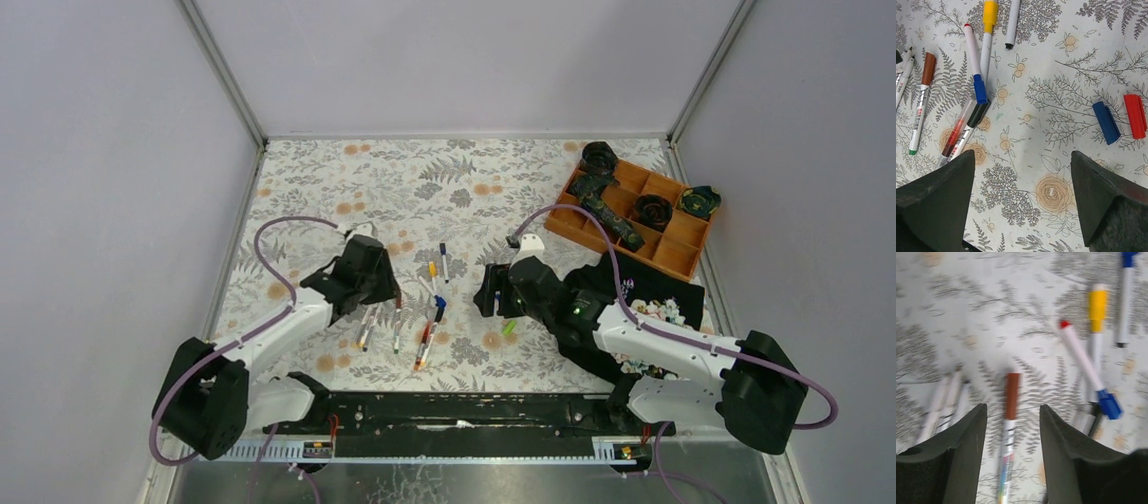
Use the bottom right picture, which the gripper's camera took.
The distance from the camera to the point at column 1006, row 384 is twenty centimetres.
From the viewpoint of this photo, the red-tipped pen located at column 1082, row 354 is twenty-one centimetres away.
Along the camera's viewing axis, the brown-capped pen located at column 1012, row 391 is nineteen centimetres out.
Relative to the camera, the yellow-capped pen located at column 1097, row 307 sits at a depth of twenty centimetres.
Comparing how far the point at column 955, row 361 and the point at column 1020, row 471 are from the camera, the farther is the point at column 1020, row 471.
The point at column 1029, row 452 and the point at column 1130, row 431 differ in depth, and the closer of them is the point at column 1029, row 452.
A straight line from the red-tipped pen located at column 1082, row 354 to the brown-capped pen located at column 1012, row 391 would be seven centimetres long.
